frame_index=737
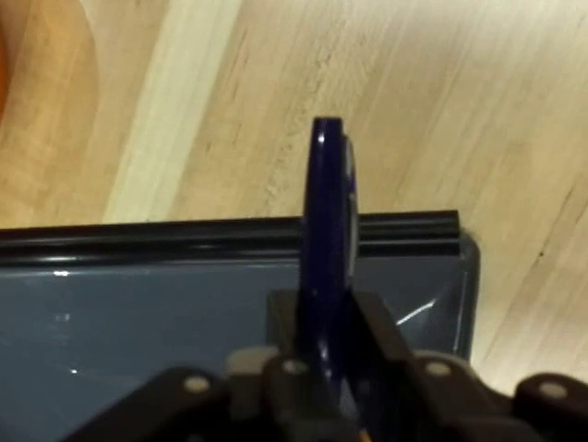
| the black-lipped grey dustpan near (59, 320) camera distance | 27.7cm. |
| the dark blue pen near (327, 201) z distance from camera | 16.4cm. |
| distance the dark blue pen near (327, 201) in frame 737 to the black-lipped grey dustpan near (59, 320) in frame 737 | 16.3cm. |
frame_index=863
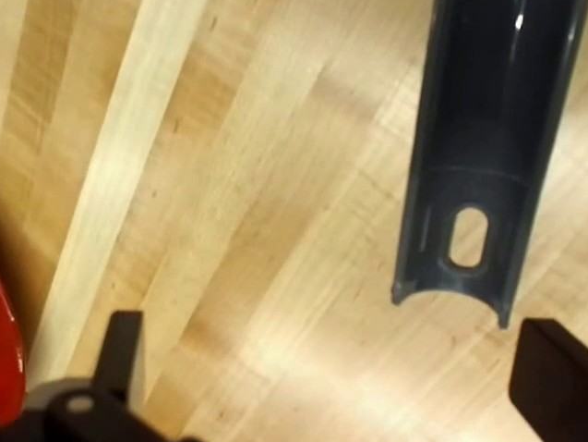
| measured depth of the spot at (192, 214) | 30.8cm. |
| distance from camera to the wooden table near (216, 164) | 29.3cm. |
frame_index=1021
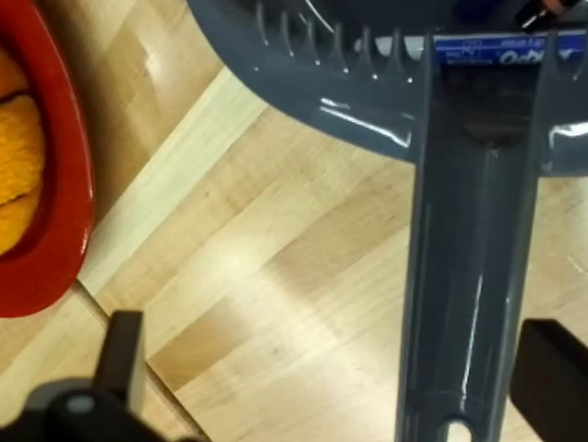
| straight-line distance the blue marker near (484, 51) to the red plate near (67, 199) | 24.6cm. |
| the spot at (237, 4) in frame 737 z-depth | 25.3cm. |
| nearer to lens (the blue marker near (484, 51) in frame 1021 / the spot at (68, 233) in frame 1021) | The blue marker near (484, 51) in frame 1021. |
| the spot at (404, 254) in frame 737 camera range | 25.5cm. |
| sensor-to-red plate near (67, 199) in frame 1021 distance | 35.9cm. |
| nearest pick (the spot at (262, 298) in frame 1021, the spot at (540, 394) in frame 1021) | The spot at (540, 394) in frame 1021. |
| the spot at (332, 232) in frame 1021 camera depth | 30.9cm. |
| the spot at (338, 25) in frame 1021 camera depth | 20.5cm. |
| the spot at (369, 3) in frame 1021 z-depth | 26.7cm. |
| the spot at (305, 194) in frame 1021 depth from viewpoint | 30.8cm. |
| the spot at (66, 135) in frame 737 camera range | 27.2cm. |
